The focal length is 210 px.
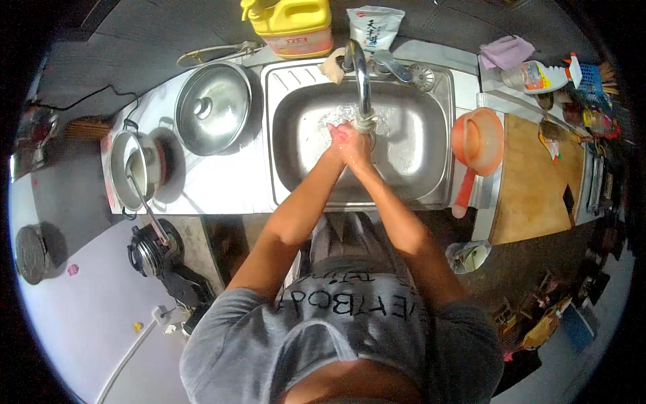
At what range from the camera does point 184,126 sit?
468mm

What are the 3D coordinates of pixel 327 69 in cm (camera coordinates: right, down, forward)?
(0.5, -32.1, 42.8)

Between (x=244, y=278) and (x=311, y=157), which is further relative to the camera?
(x=311, y=157)

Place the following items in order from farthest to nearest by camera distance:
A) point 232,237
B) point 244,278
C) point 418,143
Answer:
point 232,237 > point 418,143 > point 244,278

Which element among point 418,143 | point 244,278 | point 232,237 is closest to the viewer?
point 244,278

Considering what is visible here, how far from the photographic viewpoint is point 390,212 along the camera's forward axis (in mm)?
404

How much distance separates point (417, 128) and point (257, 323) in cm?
67.1

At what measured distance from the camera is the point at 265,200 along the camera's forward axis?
579 mm

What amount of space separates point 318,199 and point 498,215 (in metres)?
0.602

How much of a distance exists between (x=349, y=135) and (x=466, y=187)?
0.310 m

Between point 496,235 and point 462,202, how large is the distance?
1.007ft

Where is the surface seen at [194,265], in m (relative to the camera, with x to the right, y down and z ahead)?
(-0.780, 0.376, 1.012)

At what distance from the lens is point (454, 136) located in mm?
446

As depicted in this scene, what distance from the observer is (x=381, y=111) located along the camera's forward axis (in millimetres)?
616

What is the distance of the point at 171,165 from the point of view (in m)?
0.569

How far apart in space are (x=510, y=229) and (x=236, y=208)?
946 mm

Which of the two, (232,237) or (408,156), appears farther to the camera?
(232,237)

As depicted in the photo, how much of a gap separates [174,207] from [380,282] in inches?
29.17

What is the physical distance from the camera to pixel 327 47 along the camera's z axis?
0.381 meters

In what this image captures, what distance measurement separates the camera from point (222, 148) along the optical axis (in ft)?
1.531

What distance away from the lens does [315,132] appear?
0.661 metres

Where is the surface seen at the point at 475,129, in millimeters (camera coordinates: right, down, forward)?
(443, -215, 467)
